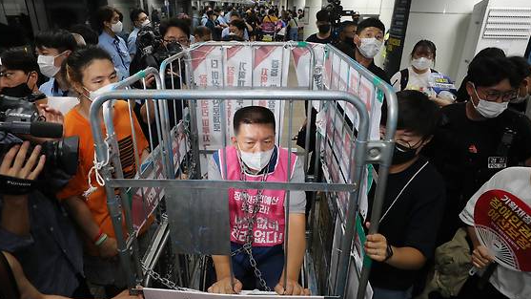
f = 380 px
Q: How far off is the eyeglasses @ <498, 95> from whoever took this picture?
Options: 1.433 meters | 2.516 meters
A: 1.433 meters
